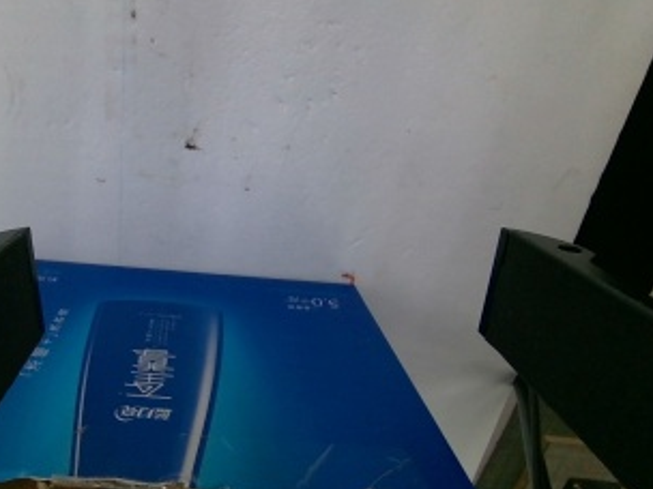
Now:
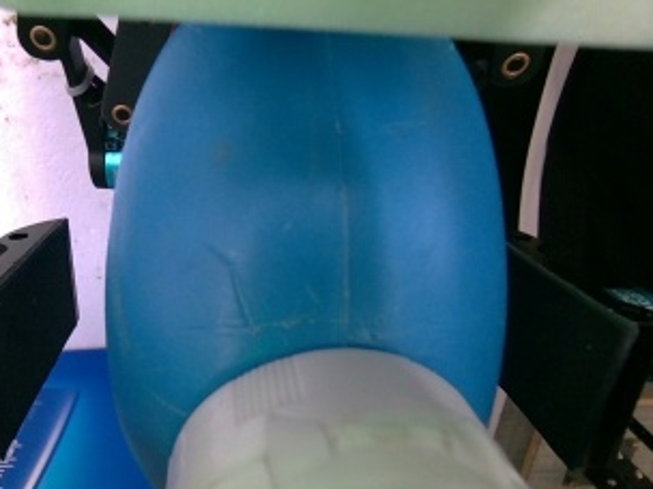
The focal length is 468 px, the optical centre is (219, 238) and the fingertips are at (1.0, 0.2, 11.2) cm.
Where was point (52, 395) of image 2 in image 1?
[192, 312]
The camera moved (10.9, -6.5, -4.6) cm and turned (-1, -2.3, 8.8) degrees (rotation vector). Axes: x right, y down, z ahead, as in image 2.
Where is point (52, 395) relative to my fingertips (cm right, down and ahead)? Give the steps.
Match in image 1: (192, 312)
Lens distortion: small
Without the rotation = (192, 312) rotated by (1, 2.3, -8.8) degrees = (222, 305)
Shift in x = 222 - 52 = 170 px
Pixels from centre = 222 - 219 = 3 px
Depth = (focal length * move right - pixels from centre * move ahead) / shift = (468 * 10.9 - 3 * (-4.6)) / 170 = (5101.2 - (-13.8)) / 170 = 5115 / 170 = 30.1 cm
Right of the camera = (x - centre x) * depth / focal length = (52 - 219) * 30.1 / 468 = -10.7 cm
Down from the camera = (y - centre y) * depth / focal length = (395 - 238) * 30.1 / 468 = 10.1 cm
Offset = (right, down, depth) - fingertips = (-10.7, 10.1, 30.1) - (1.0, 0.2, 11.2) = (-11.7, 9.9, 18.9) cm
Between the fingers? no
